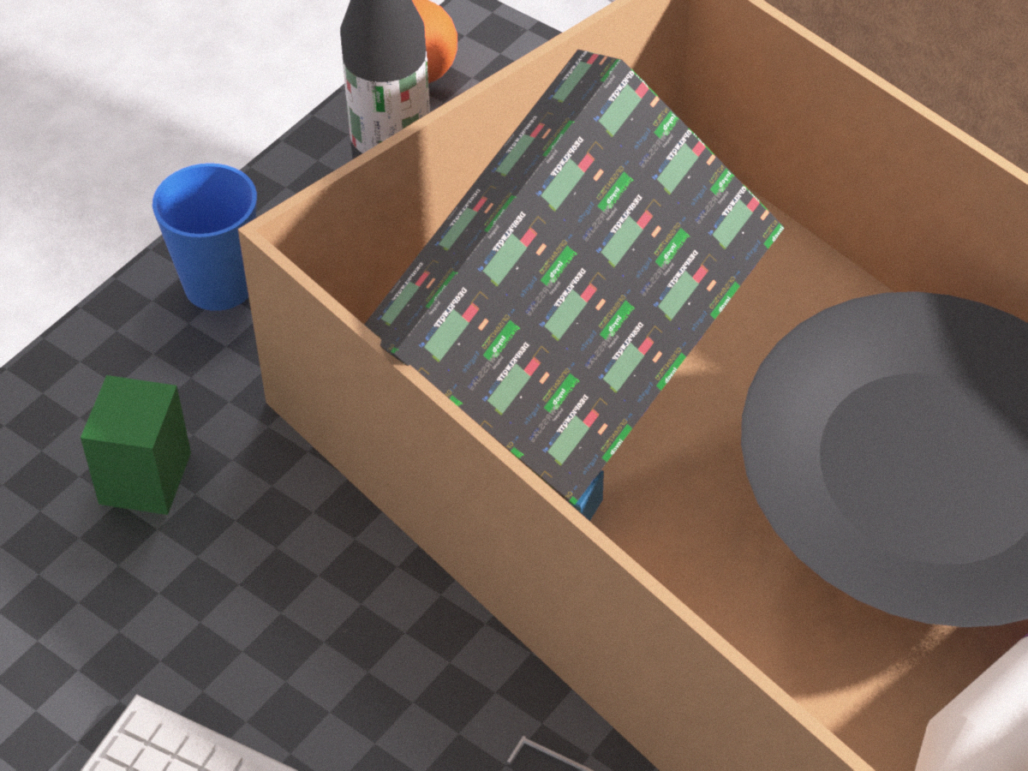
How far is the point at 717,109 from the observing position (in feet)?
5.000

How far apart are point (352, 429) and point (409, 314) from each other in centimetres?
12.7

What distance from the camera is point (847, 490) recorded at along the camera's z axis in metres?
1.276

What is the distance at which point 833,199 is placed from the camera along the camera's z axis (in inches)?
58.01

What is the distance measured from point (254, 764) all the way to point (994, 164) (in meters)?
0.595

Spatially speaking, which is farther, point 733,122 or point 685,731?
point 733,122

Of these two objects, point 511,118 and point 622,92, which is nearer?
point 622,92

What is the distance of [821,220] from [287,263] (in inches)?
16.88

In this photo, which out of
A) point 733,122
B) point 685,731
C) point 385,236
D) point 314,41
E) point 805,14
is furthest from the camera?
point 314,41

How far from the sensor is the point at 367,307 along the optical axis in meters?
1.426

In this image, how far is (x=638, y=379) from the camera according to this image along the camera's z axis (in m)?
1.298

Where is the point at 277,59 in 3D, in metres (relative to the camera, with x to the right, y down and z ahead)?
(-0.322, -0.443, 2.818)

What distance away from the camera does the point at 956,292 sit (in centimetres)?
142.3

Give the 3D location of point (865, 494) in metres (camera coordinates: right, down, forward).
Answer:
(0.216, 0.067, 1.275)

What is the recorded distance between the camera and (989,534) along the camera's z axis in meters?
1.264

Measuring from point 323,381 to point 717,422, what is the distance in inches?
10.77

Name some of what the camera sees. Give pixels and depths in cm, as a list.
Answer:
- box [576,272]: 125.6 cm
- cup [206,212]: 147.4 cm

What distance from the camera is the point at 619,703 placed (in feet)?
4.030
